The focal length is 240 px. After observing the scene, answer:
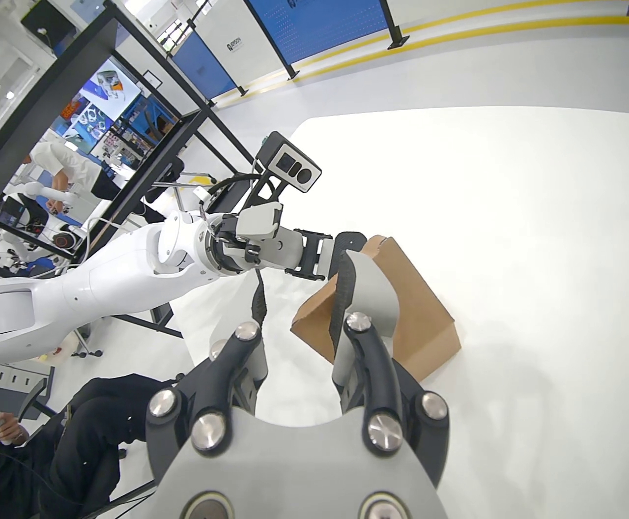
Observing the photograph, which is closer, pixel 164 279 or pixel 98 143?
pixel 164 279

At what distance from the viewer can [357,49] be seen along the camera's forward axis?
62.26 inches

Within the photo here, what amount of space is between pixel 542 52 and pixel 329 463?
1539 mm

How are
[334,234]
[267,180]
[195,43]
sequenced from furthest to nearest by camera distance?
[195,43] > [334,234] > [267,180]

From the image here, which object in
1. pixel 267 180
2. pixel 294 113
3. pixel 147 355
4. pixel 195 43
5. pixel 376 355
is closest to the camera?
pixel 376 355

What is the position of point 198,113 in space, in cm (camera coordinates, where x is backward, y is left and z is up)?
(-72.8, 35.6, 43.8)

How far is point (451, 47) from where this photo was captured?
1.172 m

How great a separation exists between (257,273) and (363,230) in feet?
0.831

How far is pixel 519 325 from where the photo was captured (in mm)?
207

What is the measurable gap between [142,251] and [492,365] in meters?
0.401

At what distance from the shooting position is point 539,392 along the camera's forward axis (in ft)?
0.584

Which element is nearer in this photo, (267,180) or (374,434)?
(374,434)

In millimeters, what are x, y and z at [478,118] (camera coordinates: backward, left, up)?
(-331, -239, 195)

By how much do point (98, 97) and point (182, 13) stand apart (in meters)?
2.718

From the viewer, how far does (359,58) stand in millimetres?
1512

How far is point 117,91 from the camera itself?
7.668ft

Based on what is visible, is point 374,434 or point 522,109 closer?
point 374,434

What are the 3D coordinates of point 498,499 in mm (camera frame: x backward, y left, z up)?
(-160, -139, -184)

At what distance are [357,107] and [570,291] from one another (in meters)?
1.400

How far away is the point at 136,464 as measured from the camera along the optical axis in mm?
999

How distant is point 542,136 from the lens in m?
0.272

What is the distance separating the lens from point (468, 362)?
214 mm

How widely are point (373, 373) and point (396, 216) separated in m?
0.293
